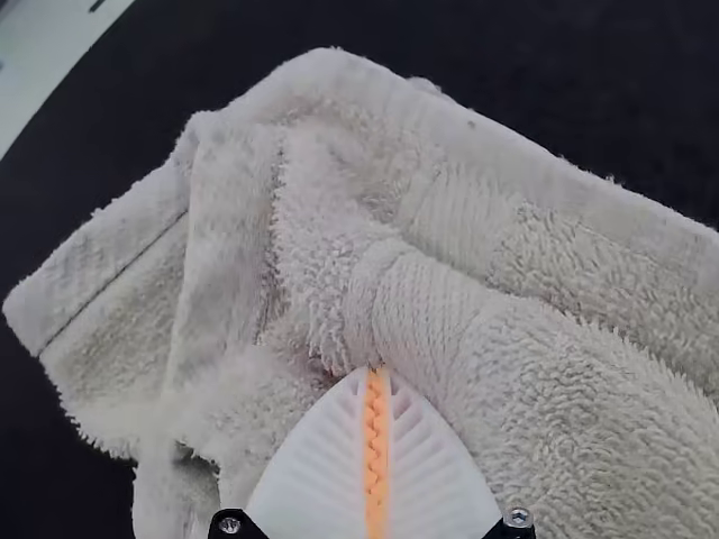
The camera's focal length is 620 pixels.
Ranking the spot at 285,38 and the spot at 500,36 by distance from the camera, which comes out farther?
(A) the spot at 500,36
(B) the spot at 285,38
(B) the spot at 285,38
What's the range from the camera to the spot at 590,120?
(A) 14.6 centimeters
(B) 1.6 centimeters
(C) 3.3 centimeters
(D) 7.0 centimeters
(A) 14.6 centimeters
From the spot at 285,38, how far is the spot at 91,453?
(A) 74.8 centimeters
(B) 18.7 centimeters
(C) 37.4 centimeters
(B) 18.7 centimeters
